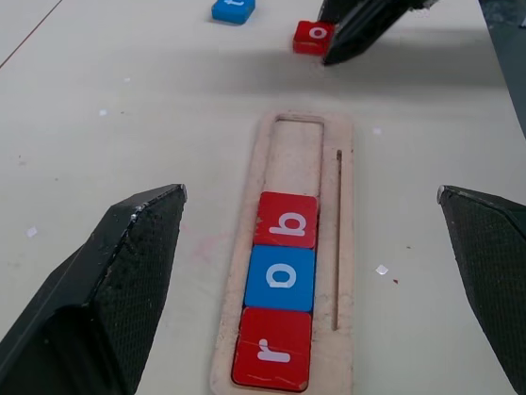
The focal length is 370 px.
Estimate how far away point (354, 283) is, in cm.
17.5
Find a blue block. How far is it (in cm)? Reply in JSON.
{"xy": [282, 271], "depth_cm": 17.4}
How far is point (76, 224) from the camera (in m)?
0.19
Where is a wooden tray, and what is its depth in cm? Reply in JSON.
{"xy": [303, 150], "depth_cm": 22.2}
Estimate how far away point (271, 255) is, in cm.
17.8
